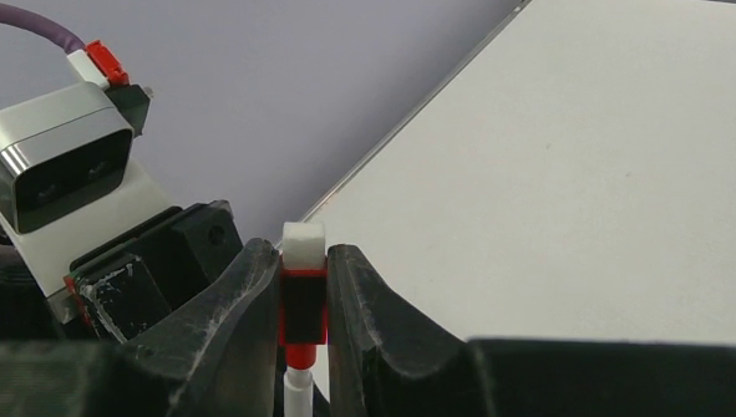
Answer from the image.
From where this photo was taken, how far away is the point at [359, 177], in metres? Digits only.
0.722
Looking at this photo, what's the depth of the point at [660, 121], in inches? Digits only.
22.1
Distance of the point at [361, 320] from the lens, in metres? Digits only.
0.091
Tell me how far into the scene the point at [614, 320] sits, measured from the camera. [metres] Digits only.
0.464
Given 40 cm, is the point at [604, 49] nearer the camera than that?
No.
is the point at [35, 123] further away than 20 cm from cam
No.
